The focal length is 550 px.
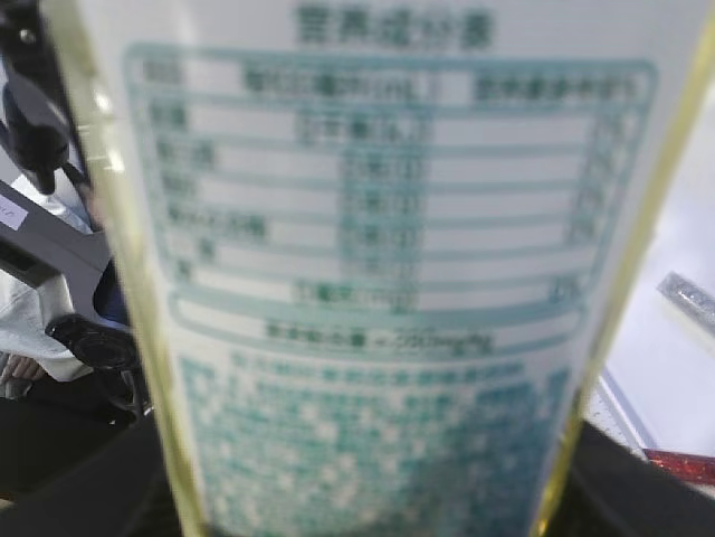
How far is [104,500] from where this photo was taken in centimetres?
6.6

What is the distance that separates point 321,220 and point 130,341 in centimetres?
45.3

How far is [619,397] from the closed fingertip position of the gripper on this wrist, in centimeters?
25.7

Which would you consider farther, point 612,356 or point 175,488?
point 612,356

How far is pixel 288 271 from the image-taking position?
4.1 centimetres

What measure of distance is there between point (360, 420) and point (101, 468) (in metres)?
0.045

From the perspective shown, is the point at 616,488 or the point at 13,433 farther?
the point at 13,433

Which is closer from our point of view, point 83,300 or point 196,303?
point 196,303

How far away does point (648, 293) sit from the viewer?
344 mm

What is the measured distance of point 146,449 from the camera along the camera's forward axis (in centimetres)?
7.9

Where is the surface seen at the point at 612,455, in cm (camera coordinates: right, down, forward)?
(3.5, 2.9, 7.7)

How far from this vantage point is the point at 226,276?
0.042m

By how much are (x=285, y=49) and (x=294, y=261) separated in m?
0.015

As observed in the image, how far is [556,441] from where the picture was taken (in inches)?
2.38

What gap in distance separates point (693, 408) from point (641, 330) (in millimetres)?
56

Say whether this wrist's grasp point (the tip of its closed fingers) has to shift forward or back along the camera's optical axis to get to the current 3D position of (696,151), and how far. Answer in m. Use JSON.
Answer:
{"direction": "forward", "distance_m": 0.258}

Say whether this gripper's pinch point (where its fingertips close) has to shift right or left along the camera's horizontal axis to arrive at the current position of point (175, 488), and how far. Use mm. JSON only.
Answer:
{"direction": "left", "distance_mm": 21}

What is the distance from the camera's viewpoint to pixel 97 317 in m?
0.435

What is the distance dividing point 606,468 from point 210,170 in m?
0.066

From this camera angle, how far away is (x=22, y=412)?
1034 millimetres

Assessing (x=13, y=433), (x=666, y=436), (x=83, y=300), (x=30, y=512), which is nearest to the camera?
(x=30, y=512)

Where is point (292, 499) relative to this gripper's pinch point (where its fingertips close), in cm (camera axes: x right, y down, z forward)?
(-0.6, 0.1, -6.4)

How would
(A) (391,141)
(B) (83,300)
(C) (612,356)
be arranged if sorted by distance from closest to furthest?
(A) (391,141)
(C) (612,356)
(B) (83,300)

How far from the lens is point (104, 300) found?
455mm

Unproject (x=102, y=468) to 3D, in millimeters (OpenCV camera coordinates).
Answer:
(-35, 30, 75)

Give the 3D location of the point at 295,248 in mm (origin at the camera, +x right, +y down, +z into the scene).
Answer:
(-5, 0, 40)
